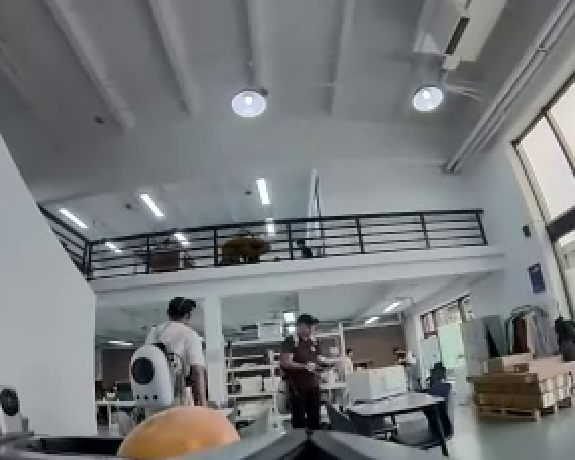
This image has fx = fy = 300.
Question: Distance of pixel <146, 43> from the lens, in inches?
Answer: 173.5 inches

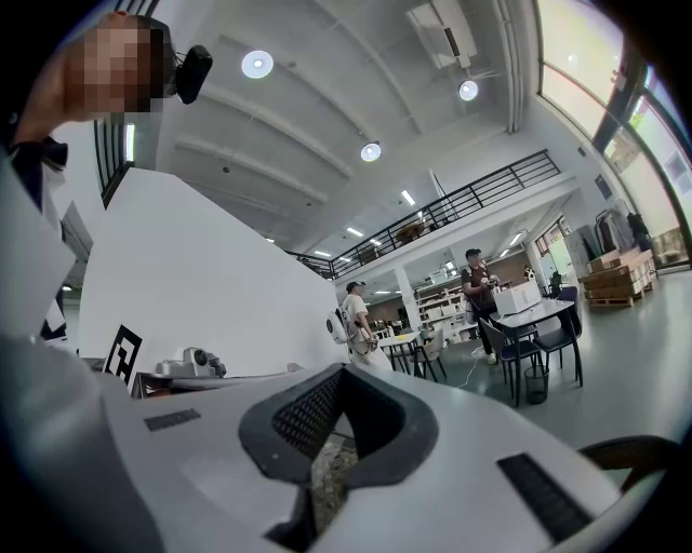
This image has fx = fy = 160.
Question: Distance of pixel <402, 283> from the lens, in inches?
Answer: 152.0 inches

